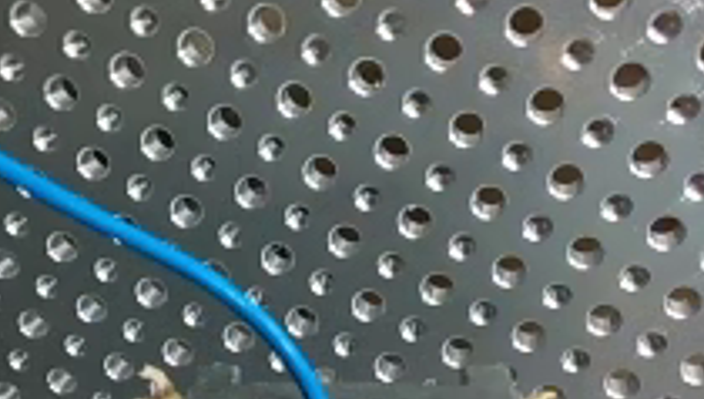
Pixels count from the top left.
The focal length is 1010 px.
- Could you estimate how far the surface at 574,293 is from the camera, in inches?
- 10.5 inches
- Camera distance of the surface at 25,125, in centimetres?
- 27.7 centimetres
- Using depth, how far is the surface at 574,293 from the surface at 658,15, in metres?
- 0.073 metres
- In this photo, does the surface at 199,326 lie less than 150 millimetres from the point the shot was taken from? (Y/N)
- N
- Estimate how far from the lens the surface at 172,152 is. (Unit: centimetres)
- 27.3 centimetres
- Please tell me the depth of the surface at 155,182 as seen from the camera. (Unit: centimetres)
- 27.6 centimetres
